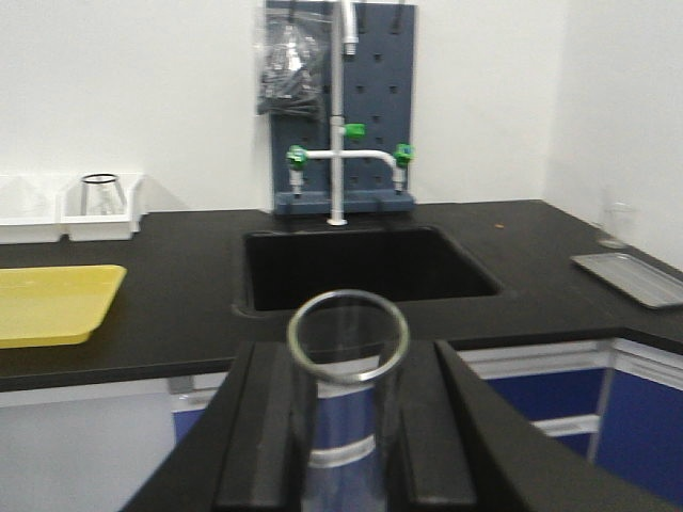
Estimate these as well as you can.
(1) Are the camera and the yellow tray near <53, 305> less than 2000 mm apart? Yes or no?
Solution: yes
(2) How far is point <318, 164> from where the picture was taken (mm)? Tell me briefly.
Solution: Close to 1477 mm.
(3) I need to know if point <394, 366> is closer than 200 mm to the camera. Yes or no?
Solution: yes
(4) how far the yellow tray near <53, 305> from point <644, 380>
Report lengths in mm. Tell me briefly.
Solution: ~1075 mm
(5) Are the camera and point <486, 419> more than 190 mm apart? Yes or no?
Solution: no
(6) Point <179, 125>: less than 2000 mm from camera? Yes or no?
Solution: yes
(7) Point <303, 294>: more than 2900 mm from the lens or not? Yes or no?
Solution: no
